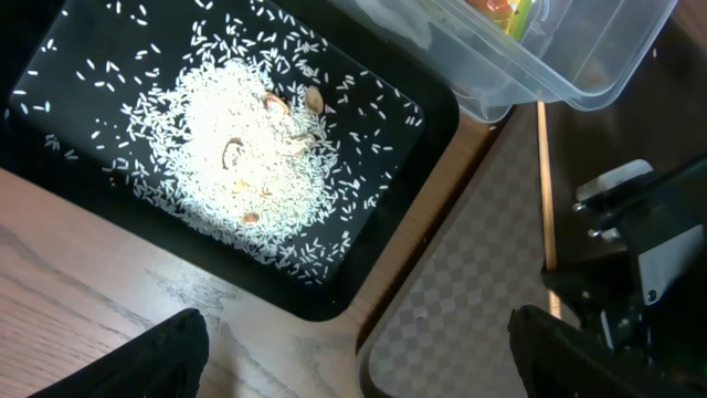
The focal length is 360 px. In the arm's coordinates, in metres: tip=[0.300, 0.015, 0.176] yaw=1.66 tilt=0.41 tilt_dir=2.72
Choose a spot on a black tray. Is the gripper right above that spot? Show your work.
Black tray: at (62, 176)
Going straight down, the gripper lands at: (305, 219)
Gap right in the picture: about -0.160 m
Gap up in the picture: about 0.032 m
Picture right, in the arm's axes = (cos(yaw), sin(yaw)) = (cos(1.66), sin(1.66)) = (-0.089, 0.996)
Picture up, in the arm's axes = (-sin(yaw), cos(yaw)) = (-0.996, -0.089)
Move = gap right * picture right + gap up * picture up = -0.160 * (-0.089, 0.996) + 0.032 * (-0.996, -0.089) = (-0.018, -0.162) m
New position = tip + move = (0.300, 0.015) + (-0.018, -0.162) = (0.282, -0.147) m
Distance to move = sqrt((-0.018)^2 + (-0.162)^2) = 0.163 m
Lined up (within 0.02 m)? 0.163 >= 0.02, so no
